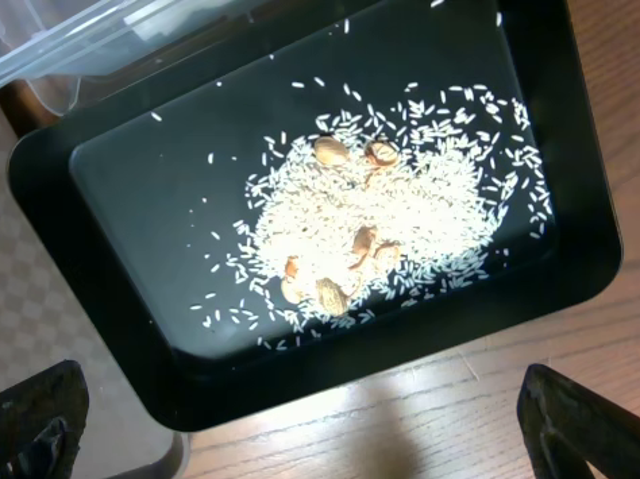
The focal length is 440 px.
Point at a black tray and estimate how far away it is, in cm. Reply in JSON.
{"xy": [207, 378], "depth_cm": 29.1}
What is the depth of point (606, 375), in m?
0.283
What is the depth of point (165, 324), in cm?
28.1
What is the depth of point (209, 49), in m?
0.204
